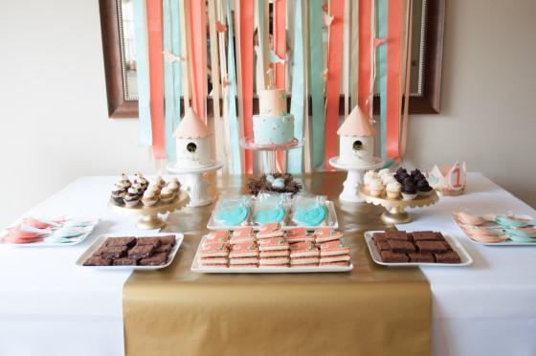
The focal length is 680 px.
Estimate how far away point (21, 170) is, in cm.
276.7
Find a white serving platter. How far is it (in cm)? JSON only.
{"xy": [262, 270], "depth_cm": 179.9}
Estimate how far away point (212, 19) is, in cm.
254.4
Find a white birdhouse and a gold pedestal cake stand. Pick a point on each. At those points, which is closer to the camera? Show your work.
White birdhouse: pixel (356, 139), depth: about 223.1 cm
Gold pedestal cake stand: pixel (151, 211), depth: about 201.4 cm
Comparison: 201.4 < 223.1
Closer: gold pedestal cake stand
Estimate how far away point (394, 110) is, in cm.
261.0
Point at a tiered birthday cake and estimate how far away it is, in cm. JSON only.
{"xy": [273, 119], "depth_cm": 225.7}
